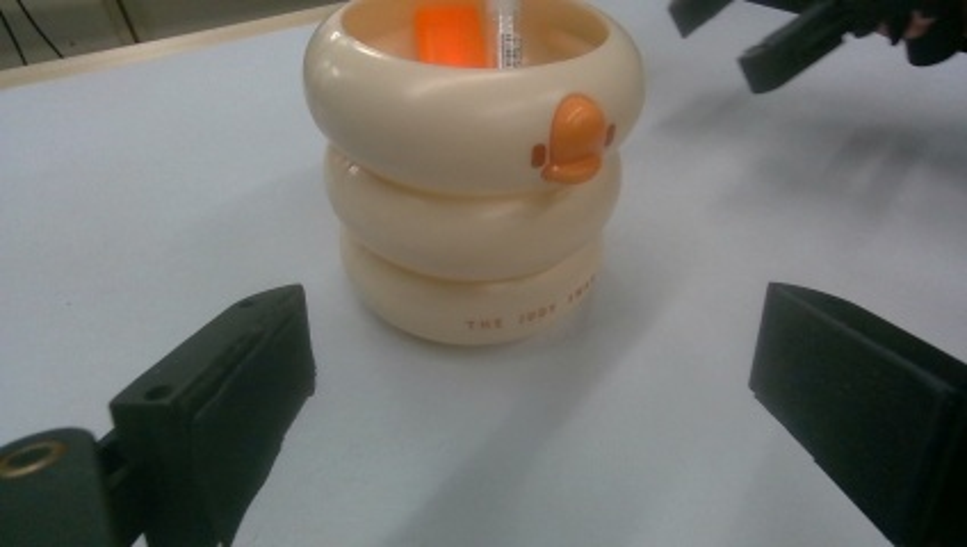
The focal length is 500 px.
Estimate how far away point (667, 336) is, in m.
0.189
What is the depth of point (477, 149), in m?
0.117
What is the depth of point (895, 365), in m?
0.064
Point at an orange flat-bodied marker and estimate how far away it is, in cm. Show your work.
Pixel: (448, 28)
Opposite edges: (418, 36), (482, 36)
Apparent span = 482 - 418 = 64 px
Real span ≈ 2.2 cm
Depth = focal length * real span / apparent span = 500 * 2.2 / 64 = 17.2 cm
